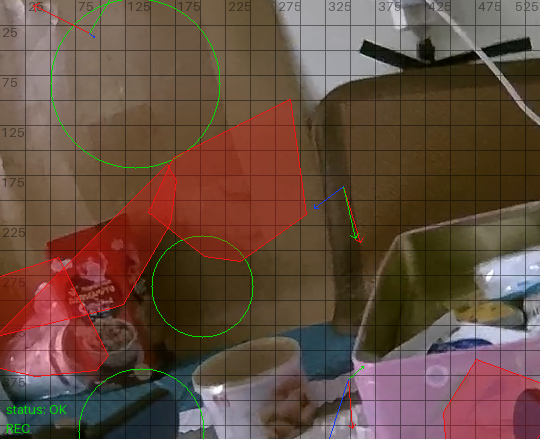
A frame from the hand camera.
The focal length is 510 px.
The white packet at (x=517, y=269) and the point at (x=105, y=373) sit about 44 cm from each other.
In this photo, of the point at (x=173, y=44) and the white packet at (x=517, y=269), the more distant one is the point at (x=173, y=44).
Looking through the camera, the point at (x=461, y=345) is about 32 cm away.
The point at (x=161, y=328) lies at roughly 60 cm from the camera.
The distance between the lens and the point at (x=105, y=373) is 54 cm.
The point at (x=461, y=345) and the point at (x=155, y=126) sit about 44 cm from each other.
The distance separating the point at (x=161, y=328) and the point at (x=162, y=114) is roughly 25 cm.
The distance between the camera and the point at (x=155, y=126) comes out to 61 cm.
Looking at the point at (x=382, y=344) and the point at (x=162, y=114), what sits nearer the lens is the point at (x=382, y=344).
